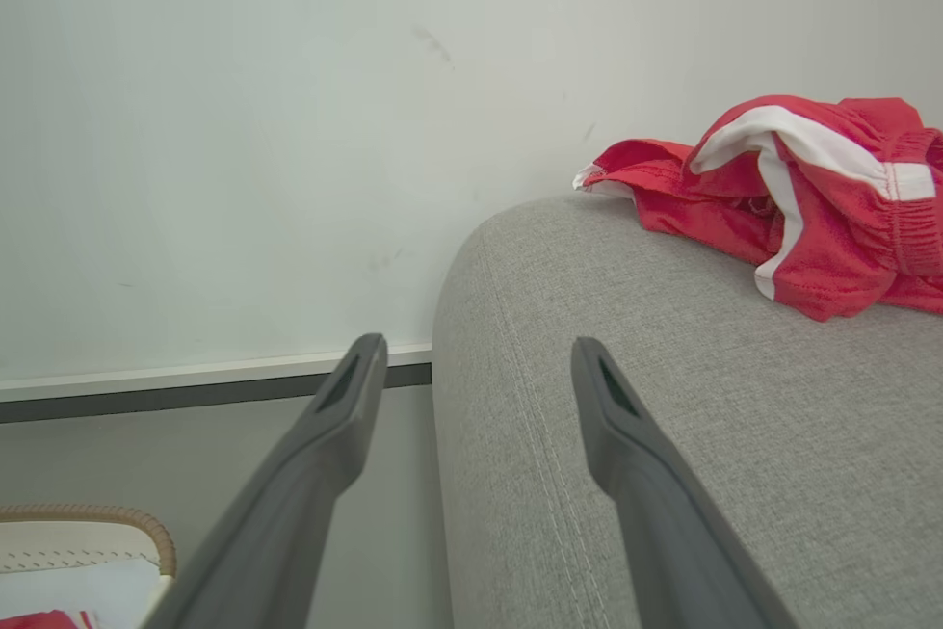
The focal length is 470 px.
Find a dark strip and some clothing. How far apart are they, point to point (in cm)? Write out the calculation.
Dark strip: at (162, 399), depth ≈ 62.0 cm
Clothing: at (813, 187), depth ≈ 20.7 cm
Gap across the image ≈ 60.5 cm
Depth gap = 62.0 − 20.7 = 41.3 cm
Straight-line distance = √(gap across the image² + depth gap²) = √(60.5² + 41.3²) = 73.3 cm
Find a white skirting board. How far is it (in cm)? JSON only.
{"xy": [85, 384], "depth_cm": 57.6}
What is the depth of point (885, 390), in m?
0.187
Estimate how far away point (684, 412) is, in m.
0.195
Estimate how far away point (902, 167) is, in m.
0.192
